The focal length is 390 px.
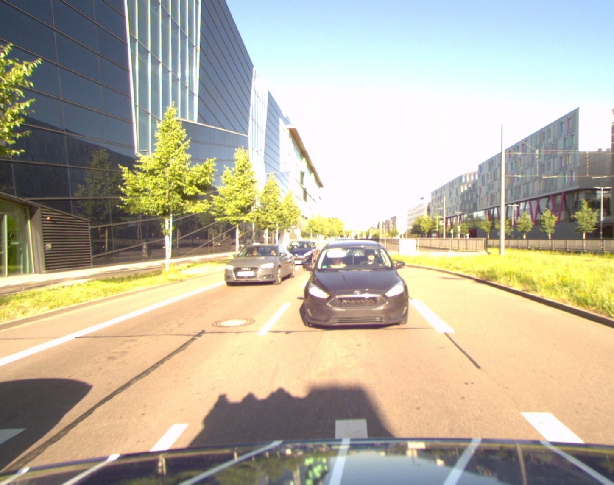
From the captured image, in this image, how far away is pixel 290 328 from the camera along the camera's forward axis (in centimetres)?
724

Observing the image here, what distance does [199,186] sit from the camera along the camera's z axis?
16845 millimetres

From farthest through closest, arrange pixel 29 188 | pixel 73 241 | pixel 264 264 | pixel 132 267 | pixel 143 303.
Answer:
1. pixel 132 267
2. pixel 73 241
3. pixel 29 188
4. pixel 264 264
5. pixel 143 303

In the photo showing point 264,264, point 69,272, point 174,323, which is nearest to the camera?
point 174,323

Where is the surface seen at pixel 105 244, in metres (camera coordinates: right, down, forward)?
(-9.58, 0.13, 19.85)

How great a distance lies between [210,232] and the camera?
33665 mm

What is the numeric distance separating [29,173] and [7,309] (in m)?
7.85

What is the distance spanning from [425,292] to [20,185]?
579 inches

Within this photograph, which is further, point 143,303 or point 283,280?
point 283,280

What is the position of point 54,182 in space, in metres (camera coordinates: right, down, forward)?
(-9.98, -2.39, 16.71)

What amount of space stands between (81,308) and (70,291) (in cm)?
271

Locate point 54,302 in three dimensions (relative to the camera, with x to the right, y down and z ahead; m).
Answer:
(-6.33, 1.53, 10.60)

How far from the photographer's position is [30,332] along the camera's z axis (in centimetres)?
798

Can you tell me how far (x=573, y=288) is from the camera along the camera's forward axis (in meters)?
9.44

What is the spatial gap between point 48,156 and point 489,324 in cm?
1721

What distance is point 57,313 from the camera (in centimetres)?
936

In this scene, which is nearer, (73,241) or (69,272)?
(69,272)

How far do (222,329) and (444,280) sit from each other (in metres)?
9.36

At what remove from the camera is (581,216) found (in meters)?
52.7

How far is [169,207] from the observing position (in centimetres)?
1599

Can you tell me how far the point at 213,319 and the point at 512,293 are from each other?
26.1 ft

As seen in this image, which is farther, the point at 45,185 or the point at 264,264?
the point at 45,185

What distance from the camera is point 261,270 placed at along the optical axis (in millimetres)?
12503
